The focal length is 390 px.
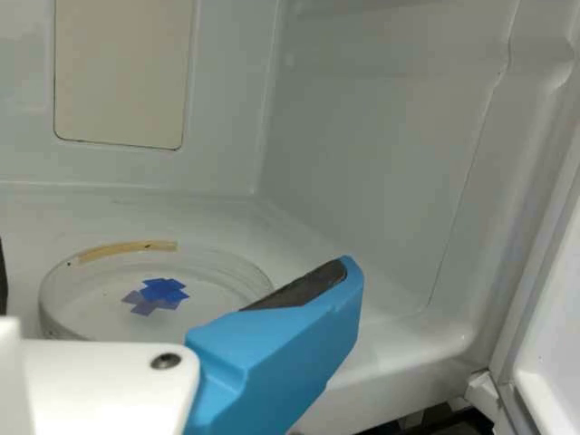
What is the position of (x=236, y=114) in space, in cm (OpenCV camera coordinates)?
(-5.6, -10.2, 39.3)

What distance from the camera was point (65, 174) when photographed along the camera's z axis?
0.34 m

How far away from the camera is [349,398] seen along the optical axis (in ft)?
0.56

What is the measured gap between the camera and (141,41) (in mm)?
337

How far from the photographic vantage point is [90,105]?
33.5 centimetres

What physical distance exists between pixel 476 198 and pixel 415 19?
12.3 centimetres

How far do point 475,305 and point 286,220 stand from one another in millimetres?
191

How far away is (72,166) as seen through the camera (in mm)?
343

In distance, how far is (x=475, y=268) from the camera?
0.21 metres

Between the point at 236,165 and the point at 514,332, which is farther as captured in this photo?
the point at 236,165

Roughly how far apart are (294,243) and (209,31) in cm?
20.8

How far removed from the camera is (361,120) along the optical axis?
29.2 centimetres

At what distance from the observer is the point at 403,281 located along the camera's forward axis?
0.25 meters

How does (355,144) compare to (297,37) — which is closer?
(355,144)

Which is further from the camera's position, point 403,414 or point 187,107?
point 187,107

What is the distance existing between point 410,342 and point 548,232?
0.271ft

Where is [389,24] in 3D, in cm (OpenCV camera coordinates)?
(6.4, -13.0, 26.9)
